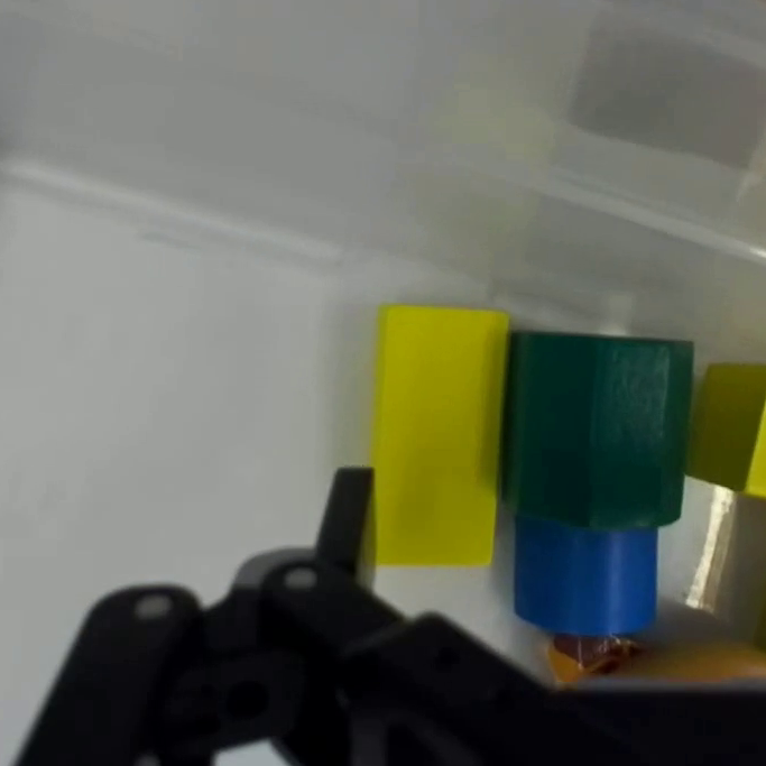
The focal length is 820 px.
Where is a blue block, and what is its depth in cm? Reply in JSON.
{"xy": [587, 575], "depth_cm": 19.2}
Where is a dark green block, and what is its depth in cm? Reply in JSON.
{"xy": [603, 431], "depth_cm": 17.5}
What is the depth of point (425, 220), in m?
0.201
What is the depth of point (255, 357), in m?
0.196
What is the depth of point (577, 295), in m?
0.209
